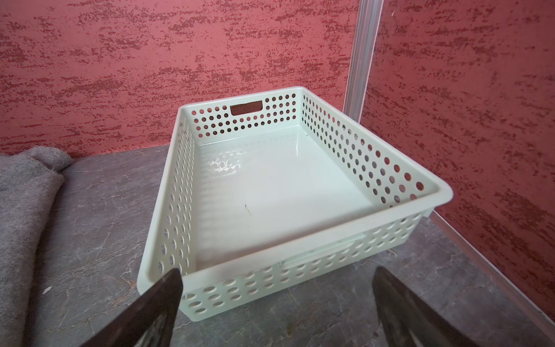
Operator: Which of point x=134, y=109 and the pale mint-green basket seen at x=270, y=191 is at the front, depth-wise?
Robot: the pale mint-green basket seen at x=270, y=191
